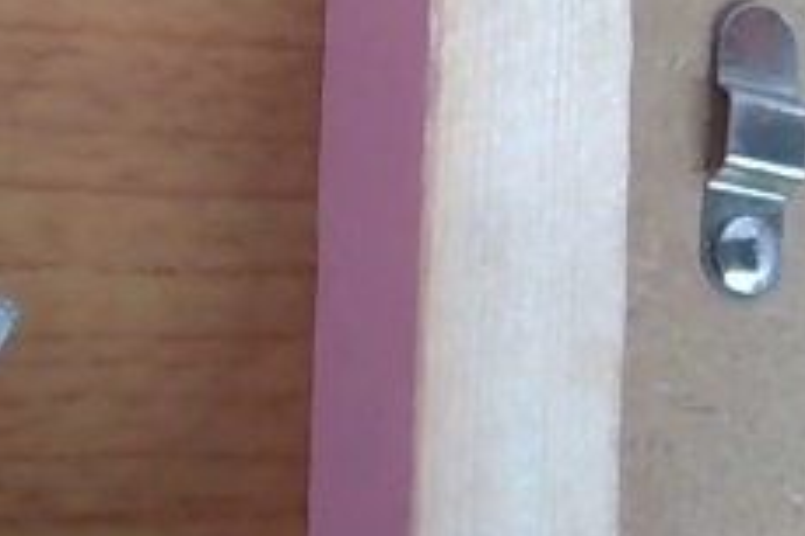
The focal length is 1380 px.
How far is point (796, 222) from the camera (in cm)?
11.6
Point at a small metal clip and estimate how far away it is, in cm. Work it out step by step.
Pixel: (761, 71)
Edges: (745, 297), (771, 7)
Size in pixels = sqrt((771 - 745)^2 + (297 - 7)^2) = 291 px
Real size: about 2.5 cm
Depth = focal length * real size / size in pixels = 1380 * 2.5 / 291 = 11.9 cm
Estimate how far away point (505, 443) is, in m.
0.086
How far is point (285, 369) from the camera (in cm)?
10.1
